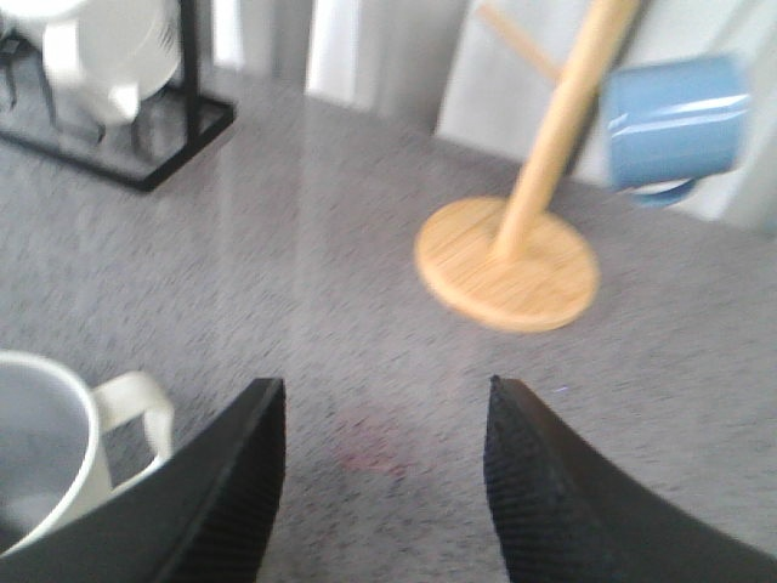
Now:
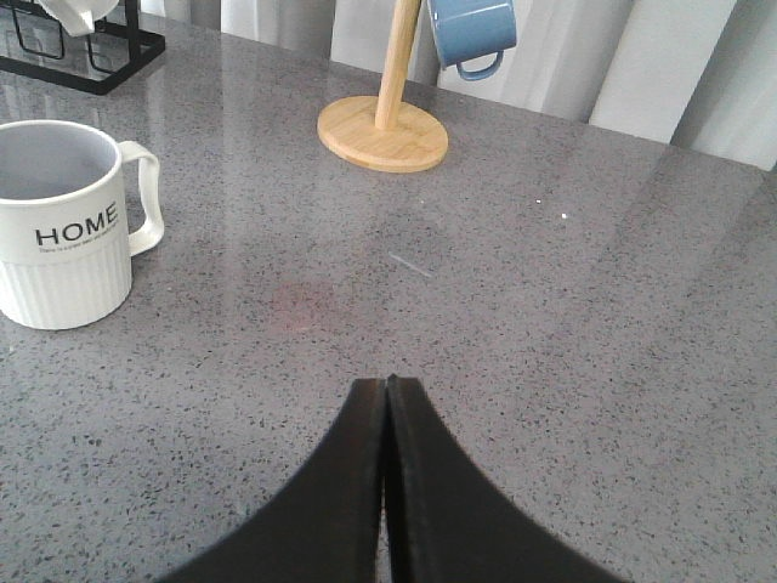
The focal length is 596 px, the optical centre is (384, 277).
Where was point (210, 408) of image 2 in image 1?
out of view
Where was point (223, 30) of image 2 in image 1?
[310, 89]
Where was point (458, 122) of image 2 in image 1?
[603, 237]
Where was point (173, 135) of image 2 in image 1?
[225, 263]
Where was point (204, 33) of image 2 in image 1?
[284, 95]
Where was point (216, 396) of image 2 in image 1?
out of view
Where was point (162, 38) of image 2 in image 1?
[230, 107]
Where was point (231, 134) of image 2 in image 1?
[301, 261]
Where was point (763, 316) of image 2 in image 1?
out of view
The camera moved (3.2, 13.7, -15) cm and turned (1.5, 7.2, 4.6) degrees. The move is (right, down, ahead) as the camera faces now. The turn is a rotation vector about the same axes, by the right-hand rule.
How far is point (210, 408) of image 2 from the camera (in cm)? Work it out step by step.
Match in image 1: out of view, so can't triangulate
Estimated depth ≈ 33.5 cm
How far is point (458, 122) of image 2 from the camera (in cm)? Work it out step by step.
Match in image 1: (603, 237)
Lens distortion: small
Corrected for the turn = (603, 237) rotated by (-1.5, -7.2, -4.6) degrees = (518, 240)
Shift in y = 240 - 122 = 118 px
Pixels from centre = 240 - 277 = -37 px
Depth = (focal length * move down - pixels from centre * move ahead) / shift = (596 * 13.7 - (-37) * (-15)) / 118 = (8165.2 - 555) / 118 = 7610.2 / 118 = 64.5 cm
